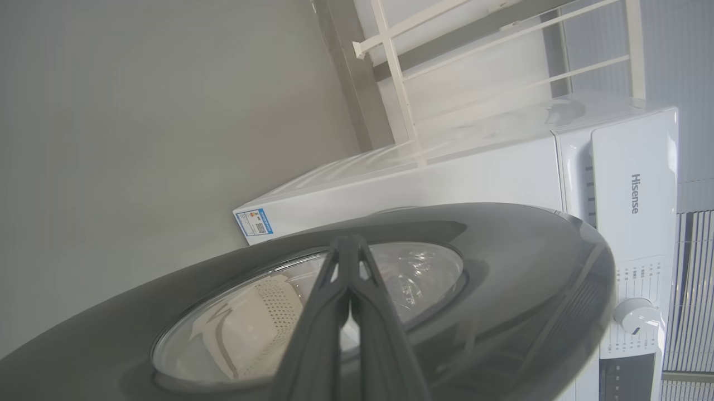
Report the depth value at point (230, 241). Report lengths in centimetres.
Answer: I'd estimate 57.0 centimetres.
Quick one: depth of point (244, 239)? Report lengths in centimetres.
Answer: Around 61.1 centimetres.
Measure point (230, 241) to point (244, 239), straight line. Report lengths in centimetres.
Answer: My estimate is 4.3 centimetres.
